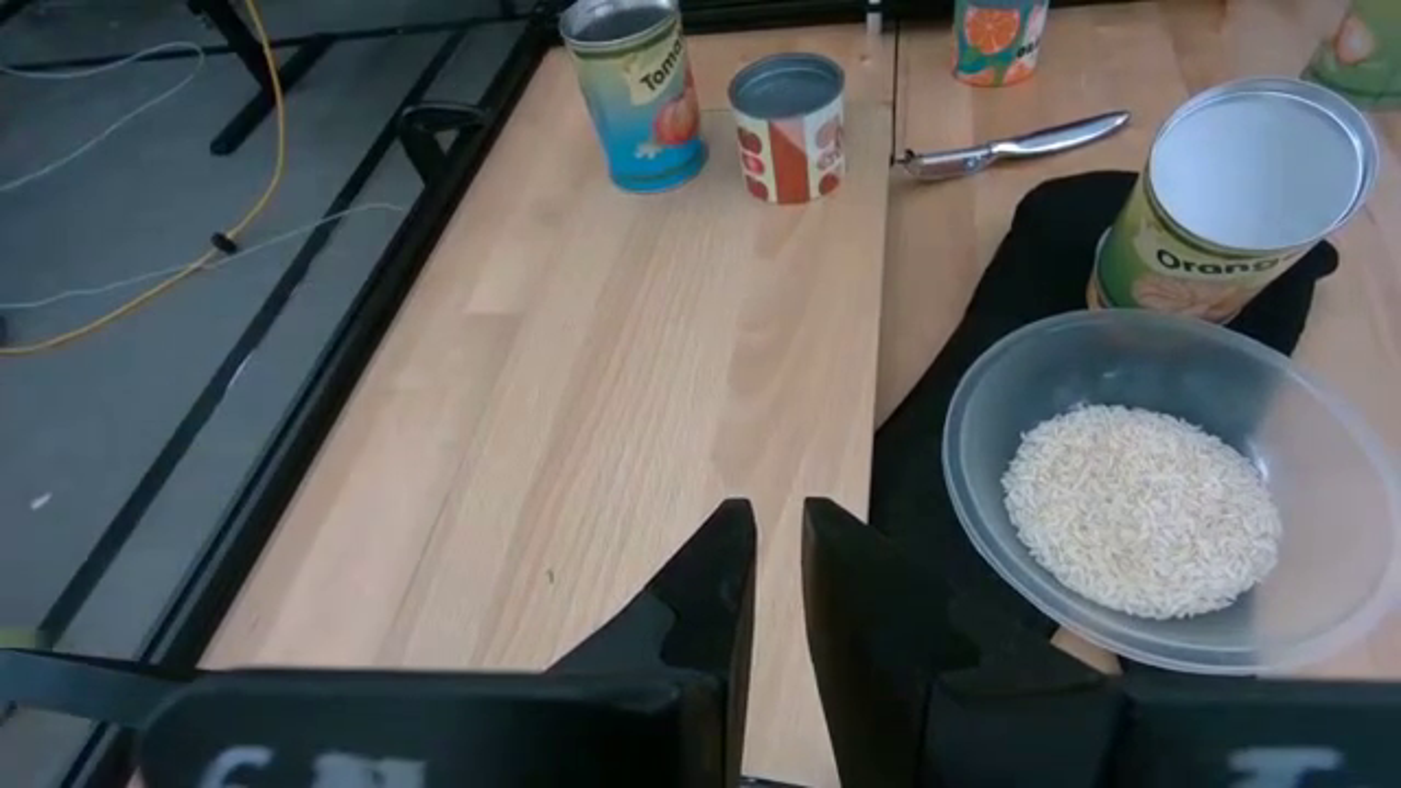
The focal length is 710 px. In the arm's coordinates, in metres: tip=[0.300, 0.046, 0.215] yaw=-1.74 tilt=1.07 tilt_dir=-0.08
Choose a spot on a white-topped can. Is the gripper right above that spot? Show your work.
White-topped can: pixel (1257, 176)
Where the gripper would land: below the image
Error right in the image ≈ 0.178 m
Error up in the image ≈ 0.169 m
Image right, in the arm's axes = (cos(yaw), sin(yaw)) = (cos(-1.74), sin(-1.74)) = (-0.168, -0.986)
Image up, in the arm's axes = (-sin(yaw), cos(yaw)) = (0.986, -0.168)
Move = error right * image right + error up * image up = 0.178 * (-0.168, -0.986) + 0.169 * (0.986, -0.168) = (0.137, -0.204) m
Target = tip + move = (0.300, 0.046) + (0.137, -0.204) = (0.437, -0.158) m
Distance to move = sqrt(0.137^2 + (-0.204)^2) = 0.246 m
Lined up (within 0.02 m)? 0.246 >= 0.02, so no
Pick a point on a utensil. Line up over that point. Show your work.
Utensil: pixel (942, 165)
Where the gripper would land: below the image
Error right in the image ≈ 0.119 m
Error up in the image ≈ 0.367 m
Image right, in the arm's axes = (cos(yaw), sin(yaw)) = (cos(-1.74), sin(-1.74)) = (-0.168, -0.986)
Image up, in the arm's axes = (-sin(yaw), cos(yaw)) = (0.986, -0.168)
Move = error right * image right + error up * image up = 0.119 * (-0.168, -0.986) + 0.367 * (0.986, -0.168) = (0.342, -0.179) m
Target = tip + move = (0.300, 0.046) + (0.342, -0.179) = (0.642, -0.133) m
Distance to move = sqrt(0.342^2 + (-0.179)^2) = 0.386 m
Lined up to begin with (within 0.02 m)? 0.386 >= 0.02, so no
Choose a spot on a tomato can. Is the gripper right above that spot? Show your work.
Tomato can: pixel (620, 33)
Where the gripper would land: below the image
Error right in the image ≈ -0.071 m
Error up in the image ≈ 0.366 m
Image right, in the arm's axes = (cos(yaw), sin(yaw)) = (cos(-1.74), sin(-1.74)) = (-0.168, -0.986)
Image up, in the arm's axes = (-sin(yaw), cos(yaw)) = (0.986, -0.168)
Move = error right * image right + error up * image up = -0.071 * (-0.168, -0.986) + 0.366 * (0.986, -0.168) = (0.373, 0.009) m
Target = tip + move = (0.300, 0.046) + (0.373, 0.009) = (0.673, 0.055) m
Distance to move = sqrt(0.373^2 + 0.009^2) = 0.373 m
Lined up (within 0.02 m)? 0.373 >= 0.02, so no
